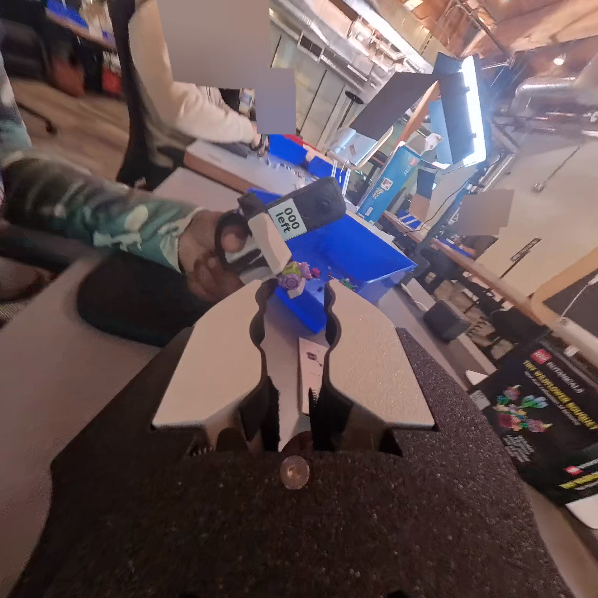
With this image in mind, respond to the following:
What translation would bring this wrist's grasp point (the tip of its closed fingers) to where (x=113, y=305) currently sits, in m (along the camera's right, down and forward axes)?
(-0.153, 0.013, 0.064)

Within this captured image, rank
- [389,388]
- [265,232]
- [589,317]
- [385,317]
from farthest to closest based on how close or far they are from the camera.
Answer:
[589,317] → [265,232] → [385,317] → [389,388]

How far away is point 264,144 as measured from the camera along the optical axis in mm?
975

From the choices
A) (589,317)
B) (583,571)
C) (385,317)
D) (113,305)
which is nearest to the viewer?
(385,317)

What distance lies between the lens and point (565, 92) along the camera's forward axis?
287.1 cm

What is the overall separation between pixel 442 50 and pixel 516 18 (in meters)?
0.852

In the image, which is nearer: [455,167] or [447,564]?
[447,564]

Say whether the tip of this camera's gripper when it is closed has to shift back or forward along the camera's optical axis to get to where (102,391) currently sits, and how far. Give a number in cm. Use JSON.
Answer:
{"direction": "forward", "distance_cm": 2.5}

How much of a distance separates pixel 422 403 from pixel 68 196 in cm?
32.3

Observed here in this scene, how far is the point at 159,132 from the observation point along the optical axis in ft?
2.741

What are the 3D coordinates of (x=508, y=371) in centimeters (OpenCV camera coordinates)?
(29.2, 10.1, 35.0)

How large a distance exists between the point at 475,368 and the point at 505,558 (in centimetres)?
57.4

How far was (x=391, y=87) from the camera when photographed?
3.813 feet

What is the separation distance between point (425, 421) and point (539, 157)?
648.2cm

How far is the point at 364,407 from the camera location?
6.7 cm

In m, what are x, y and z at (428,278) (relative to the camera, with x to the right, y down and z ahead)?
(1.414, -0.219, 2.734)

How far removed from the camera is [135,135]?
85.1cm

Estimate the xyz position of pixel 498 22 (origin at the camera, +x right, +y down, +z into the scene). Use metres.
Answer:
(2.811, -3.896, 3.540)

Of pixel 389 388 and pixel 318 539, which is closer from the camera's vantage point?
pixel 318 539

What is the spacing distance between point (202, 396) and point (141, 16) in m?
0.985

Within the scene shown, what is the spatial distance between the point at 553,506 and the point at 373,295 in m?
0.331

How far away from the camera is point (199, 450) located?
0.061 meters

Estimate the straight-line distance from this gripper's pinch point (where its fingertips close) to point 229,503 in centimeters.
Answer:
10.9

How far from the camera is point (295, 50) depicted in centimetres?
484.3

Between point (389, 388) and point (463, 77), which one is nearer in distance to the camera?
point (389, 388)

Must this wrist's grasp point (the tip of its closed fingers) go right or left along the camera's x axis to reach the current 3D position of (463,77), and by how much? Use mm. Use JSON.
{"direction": "right", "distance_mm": 459}

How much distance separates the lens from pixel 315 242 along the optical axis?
0.571 metres
